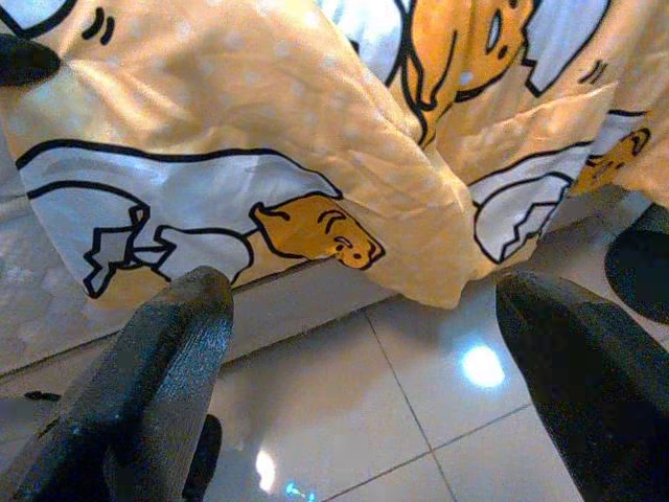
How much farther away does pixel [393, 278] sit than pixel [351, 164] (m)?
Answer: About 0.148 m.
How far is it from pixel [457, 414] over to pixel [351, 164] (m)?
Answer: I'd say 0.539 m.
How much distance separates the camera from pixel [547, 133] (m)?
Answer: Roughly 0.428 m from the viewpoint.
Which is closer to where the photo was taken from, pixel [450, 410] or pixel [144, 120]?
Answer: Pixel [144, 120] is closest.
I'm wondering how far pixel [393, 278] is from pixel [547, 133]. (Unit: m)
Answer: I'd say 0.218 m.
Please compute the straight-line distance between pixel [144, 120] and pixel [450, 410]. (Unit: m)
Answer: Around 0.638 m.
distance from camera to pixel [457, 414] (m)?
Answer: Approximately 0.705 m.
